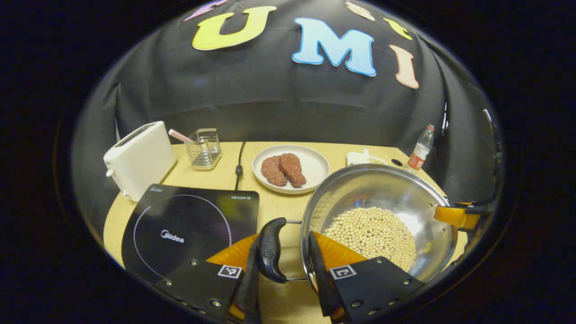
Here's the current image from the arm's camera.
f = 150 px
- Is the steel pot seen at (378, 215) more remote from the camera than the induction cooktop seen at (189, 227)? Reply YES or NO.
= YES
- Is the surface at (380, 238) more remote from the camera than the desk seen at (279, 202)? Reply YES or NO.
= NO
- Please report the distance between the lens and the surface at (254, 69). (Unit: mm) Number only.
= 385
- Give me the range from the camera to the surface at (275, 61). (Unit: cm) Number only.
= 37.5
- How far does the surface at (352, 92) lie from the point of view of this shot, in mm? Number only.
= 451
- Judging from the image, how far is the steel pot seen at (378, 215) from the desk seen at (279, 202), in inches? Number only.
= 8.1
